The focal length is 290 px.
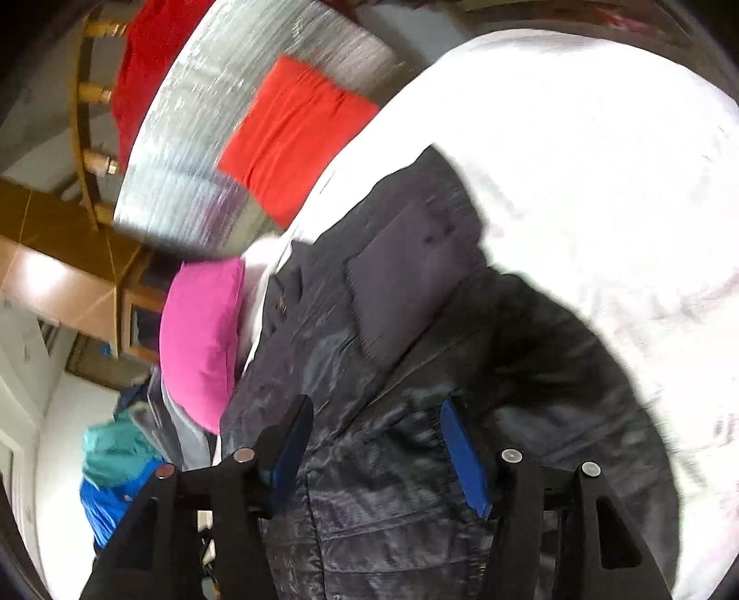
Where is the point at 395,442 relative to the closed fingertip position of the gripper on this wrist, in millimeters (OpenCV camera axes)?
(12, 39, 41)

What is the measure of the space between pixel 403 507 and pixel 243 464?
0.383 feet

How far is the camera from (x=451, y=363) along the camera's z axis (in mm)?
143

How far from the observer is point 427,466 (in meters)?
0.146

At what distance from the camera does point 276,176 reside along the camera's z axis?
60.8 centimetres

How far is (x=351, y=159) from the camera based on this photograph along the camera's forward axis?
1.418 feet

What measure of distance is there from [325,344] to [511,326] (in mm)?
152

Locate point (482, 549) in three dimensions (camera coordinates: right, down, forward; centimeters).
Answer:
(5.3, 11.1, 9.9)

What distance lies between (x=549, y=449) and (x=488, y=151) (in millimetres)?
245

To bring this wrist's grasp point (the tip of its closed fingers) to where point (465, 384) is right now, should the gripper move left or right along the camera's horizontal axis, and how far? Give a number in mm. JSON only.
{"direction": "right", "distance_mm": 46}

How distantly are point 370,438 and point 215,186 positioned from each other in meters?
0.928

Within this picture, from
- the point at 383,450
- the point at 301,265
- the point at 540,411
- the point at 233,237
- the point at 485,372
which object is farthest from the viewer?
the point at 233,237

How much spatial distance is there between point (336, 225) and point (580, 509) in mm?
344

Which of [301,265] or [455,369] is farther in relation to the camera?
[301,265]

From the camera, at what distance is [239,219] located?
871 mm

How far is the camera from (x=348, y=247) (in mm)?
287

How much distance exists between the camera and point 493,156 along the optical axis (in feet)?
0.678

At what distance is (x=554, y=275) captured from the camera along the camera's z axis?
5.73 inches

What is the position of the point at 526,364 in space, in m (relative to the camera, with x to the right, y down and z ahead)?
(0.076, 0.020, 0.127)

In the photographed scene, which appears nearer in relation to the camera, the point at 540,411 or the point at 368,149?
the point at 540,411

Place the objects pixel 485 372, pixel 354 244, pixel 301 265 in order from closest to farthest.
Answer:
pixel 485 372, pixel 354 244, pixel 301 265

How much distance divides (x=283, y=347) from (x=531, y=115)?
36.9 centimetres

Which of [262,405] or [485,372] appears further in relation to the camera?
[262,405]

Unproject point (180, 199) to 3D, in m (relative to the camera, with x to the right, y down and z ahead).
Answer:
(-0.654, -0.424, 0.722)

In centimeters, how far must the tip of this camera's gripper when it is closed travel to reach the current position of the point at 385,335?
6.4

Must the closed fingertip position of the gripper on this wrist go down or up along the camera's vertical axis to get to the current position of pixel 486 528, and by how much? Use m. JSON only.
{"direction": "down", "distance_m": 0.063}

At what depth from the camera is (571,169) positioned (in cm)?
14.5
